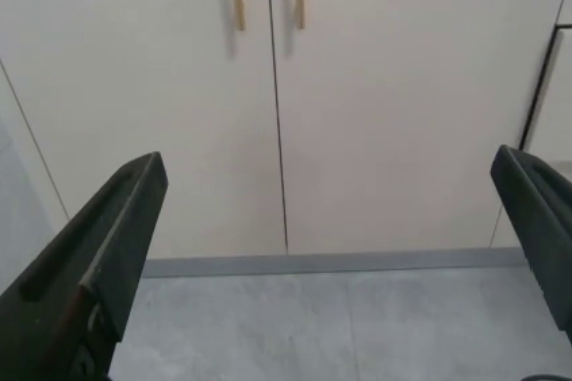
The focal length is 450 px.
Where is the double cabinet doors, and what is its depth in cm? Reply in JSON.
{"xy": [267, 70], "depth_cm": 68.5}
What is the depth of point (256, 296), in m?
1.00
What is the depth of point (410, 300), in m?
0.98
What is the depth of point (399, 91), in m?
0.72
